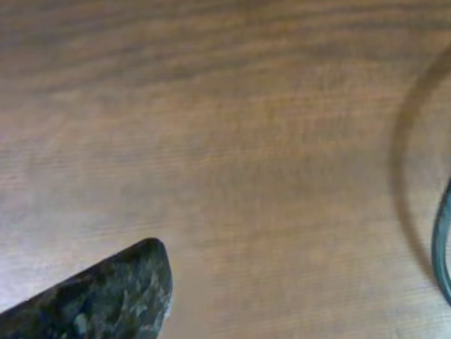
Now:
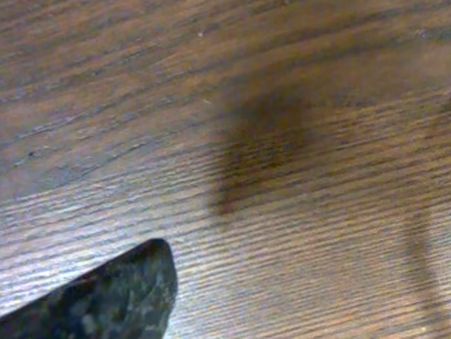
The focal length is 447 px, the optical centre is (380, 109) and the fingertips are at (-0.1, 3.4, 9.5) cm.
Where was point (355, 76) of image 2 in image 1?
[381, 41]
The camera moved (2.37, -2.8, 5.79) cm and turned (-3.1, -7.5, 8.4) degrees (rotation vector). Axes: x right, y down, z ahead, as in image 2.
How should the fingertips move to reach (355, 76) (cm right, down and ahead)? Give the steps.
Same point in image 1: (381, 41)
Lens distortion: small
With the camera's turn undone = (381, 41) rotated by (3.1, 7.5, -8.4) degrees = (428, 12)
Disparity in x = 428 - 355 = 73 px
Pixels from centre = 428 - 380 = 48 px
Depth = (focal length · move right - pixels from centre · move ahead) / disparity = (447 · 2.37 - 48 · 5.79) / 73 = (1059.39 - 277.92) / 73 = 781.47 / 73 = 10.7 cm
Right of the camera = (x - centre x) · depth / focal length = (355 - 380) · 10.7 / 447 = -0.6 cm
Down from the camera = (y - centre y) · depth / focal length = (76 - 109) · 10.7 / 447 = -0.8 cm
Offset = (right, down, depth) - fingertips = (-0.6, -0.8, 10.7) - (-0.1, 3.4, 9.5) = (-0.5, -4.2, 1.2) cm
Would the fingertips close on that exact spot? no
